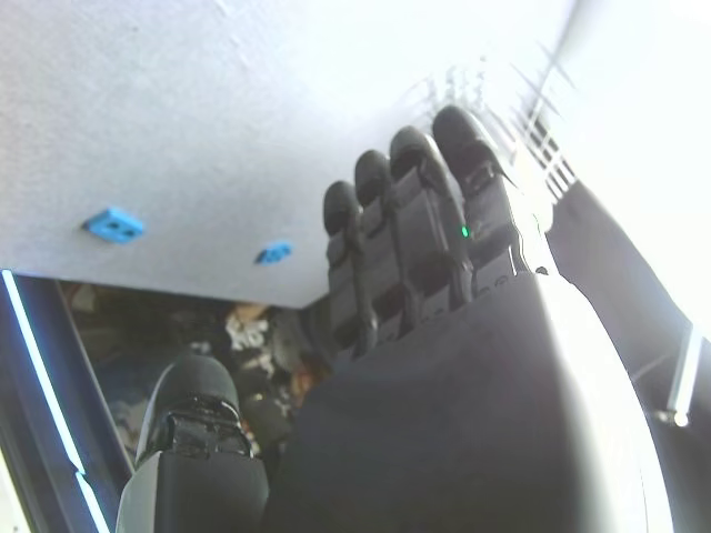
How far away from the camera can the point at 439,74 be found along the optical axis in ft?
1.279

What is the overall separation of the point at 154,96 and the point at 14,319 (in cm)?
46.2

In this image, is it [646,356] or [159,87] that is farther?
[646,356]

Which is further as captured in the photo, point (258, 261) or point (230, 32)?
point (258, 261)

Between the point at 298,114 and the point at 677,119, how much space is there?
1.476 ft

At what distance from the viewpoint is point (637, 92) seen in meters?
0.448

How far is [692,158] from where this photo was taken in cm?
45.6

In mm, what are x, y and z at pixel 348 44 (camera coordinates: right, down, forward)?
(-26, -192, 293)

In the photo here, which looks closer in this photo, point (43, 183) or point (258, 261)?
point (43, 183)

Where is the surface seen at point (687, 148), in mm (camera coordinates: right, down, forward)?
(386, -171, 453)

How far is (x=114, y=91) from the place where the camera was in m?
0.226

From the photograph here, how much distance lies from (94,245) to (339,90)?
26.9cm

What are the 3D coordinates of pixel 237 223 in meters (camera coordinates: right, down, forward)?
(-0.171, -0.072, 0.437)

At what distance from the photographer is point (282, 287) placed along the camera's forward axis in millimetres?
730

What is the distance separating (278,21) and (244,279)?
1.371ft

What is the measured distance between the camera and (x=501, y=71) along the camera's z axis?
0.449 meters

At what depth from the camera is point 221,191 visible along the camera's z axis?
370mm

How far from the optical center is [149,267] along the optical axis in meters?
0.421

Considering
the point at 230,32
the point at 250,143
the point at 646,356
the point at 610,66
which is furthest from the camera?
the point at 646,356

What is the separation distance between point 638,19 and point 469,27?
0.202 metres

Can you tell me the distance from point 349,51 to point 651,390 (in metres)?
0.687

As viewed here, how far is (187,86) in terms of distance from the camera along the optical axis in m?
0.249

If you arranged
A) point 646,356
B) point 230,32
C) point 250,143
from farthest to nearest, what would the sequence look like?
point 646,356 → point 250,143 → point 230,32
